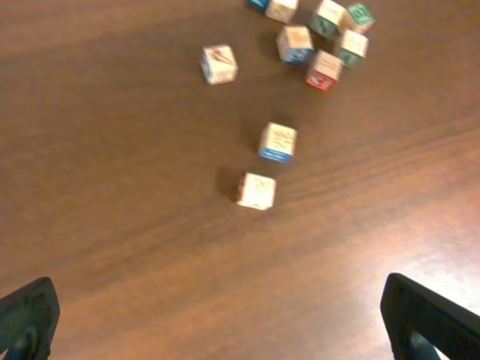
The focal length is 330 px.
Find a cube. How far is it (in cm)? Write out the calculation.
Position in the image: (217, 60)
Endpoints: (214, 45), (223, 82)
Span in pixels = sqrt((223 - 214)**2 + (82 - 45)**2) = 38 px
True span ~ 4.2 cm
Depth = focal length * true span / span in pixels = 330 * 4.2 / 38 = 36.5 cm
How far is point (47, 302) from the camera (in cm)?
9.0
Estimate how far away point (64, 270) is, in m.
0.322
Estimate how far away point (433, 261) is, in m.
0.396
